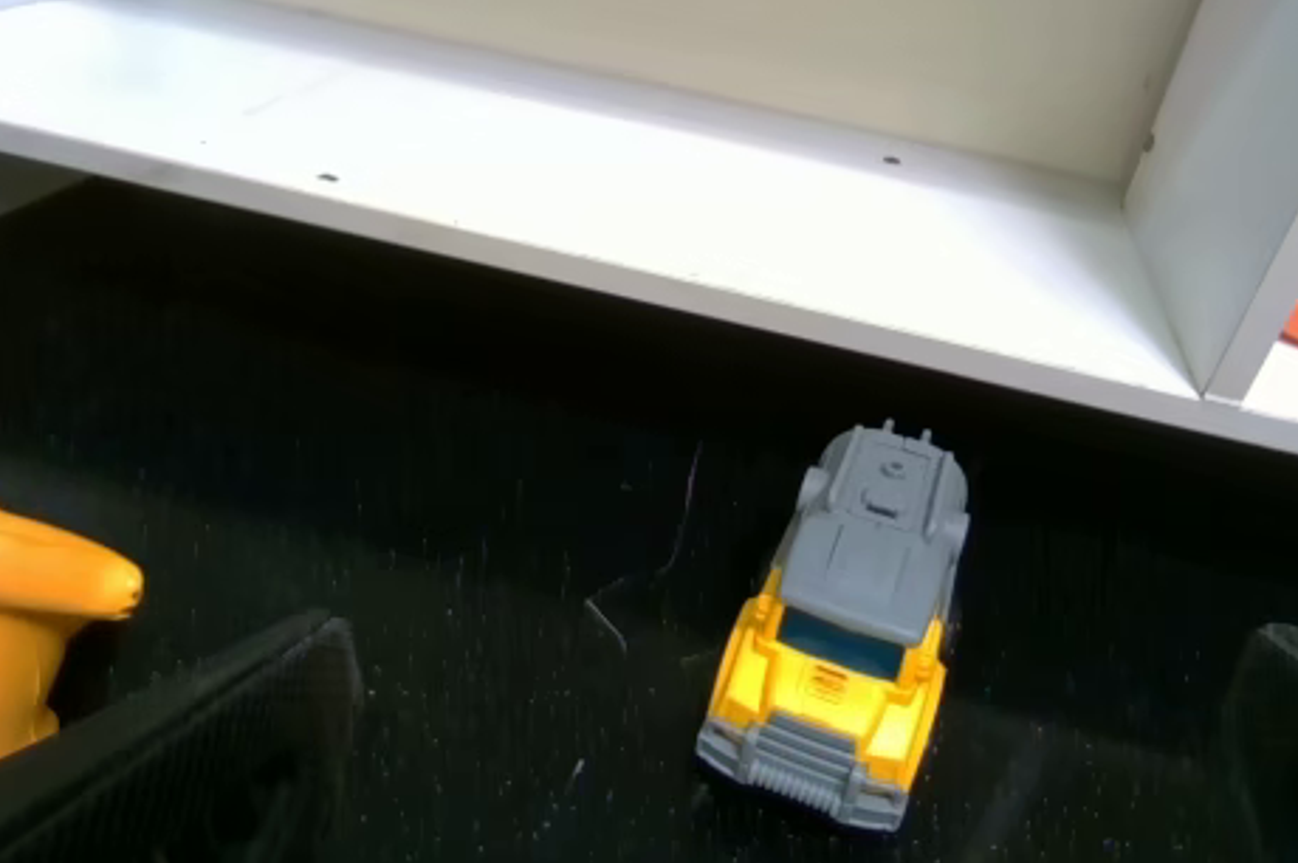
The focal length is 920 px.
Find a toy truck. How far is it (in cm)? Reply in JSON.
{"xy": [831, 678], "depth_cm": 23.0}
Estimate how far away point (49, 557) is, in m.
0.20
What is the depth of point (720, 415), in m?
0.40
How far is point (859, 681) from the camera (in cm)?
22.9
